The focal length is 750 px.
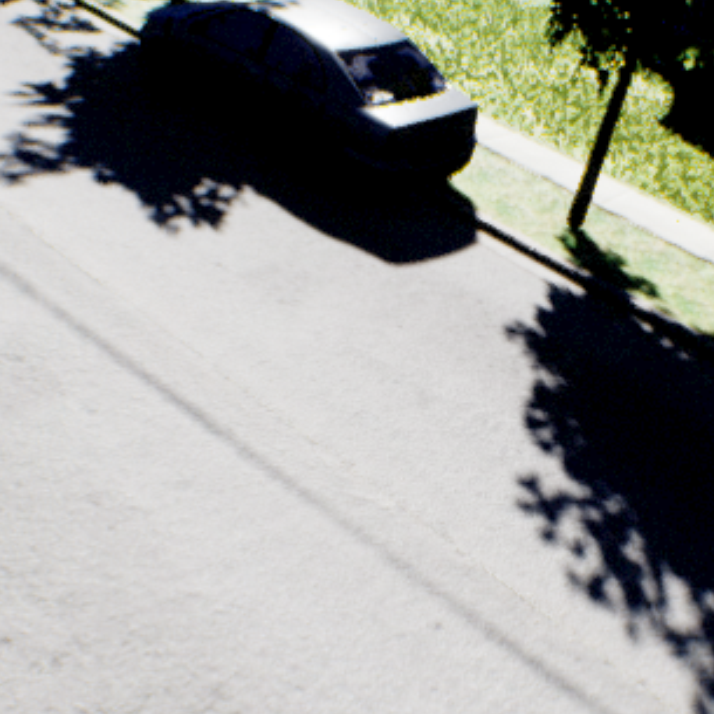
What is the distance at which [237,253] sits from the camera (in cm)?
796

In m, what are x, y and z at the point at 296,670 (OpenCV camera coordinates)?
(-0.32, 1.81, 4.29)

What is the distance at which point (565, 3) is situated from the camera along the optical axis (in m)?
8.28

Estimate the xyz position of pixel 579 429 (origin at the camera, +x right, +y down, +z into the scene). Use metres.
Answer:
(2.02, 0.66, 6.44)

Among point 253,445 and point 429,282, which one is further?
point 429,282

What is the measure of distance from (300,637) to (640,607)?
235cm

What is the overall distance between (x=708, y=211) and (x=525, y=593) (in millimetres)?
8626

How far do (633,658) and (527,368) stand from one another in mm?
3145

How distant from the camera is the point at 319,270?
7962mm

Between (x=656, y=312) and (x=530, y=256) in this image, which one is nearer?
(x=656, y=312)

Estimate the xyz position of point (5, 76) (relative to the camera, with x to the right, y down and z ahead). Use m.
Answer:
(-4.26, -3.47, 10.59)

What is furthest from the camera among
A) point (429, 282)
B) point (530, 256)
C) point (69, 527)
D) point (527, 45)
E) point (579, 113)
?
point (527, 45)

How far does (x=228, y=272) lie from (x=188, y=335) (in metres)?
1.13

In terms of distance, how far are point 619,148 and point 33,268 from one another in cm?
974

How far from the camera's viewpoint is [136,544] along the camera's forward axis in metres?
4.91

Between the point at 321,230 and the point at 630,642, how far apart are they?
5.62 m

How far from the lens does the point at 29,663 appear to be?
4207 millimetres

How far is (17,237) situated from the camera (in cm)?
758

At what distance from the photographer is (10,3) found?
12.9m

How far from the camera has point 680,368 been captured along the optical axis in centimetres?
753

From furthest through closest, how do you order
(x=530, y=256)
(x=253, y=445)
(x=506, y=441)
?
(x=530, y=256) > (x=506, y=441) > (x=253, y=445)

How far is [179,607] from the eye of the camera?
4.56 m

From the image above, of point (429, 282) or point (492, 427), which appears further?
point (429, 282)
